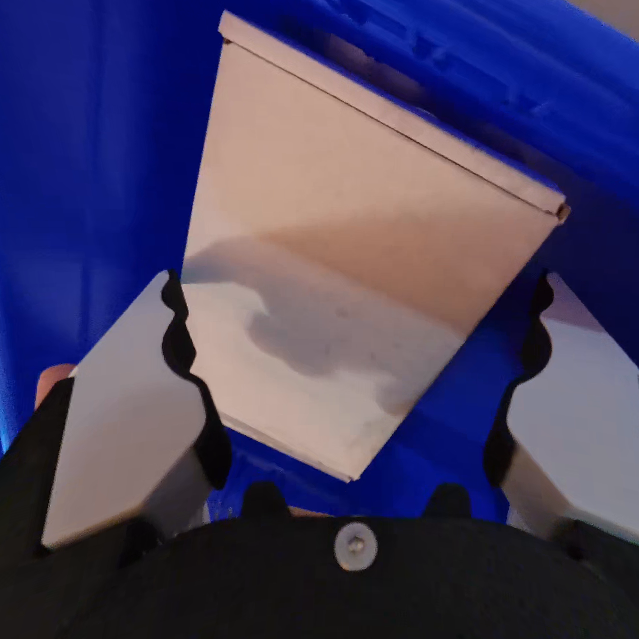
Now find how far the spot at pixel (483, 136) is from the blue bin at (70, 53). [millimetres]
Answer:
It comes to 126 mm.
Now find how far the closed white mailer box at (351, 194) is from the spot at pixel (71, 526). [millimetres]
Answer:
It comes to 94 mm.
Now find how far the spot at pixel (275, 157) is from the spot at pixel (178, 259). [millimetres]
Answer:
It comes to 80 mm.
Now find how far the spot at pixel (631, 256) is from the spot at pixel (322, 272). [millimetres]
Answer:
It comes to 131 mm.
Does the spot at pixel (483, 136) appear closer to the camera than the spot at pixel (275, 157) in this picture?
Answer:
No
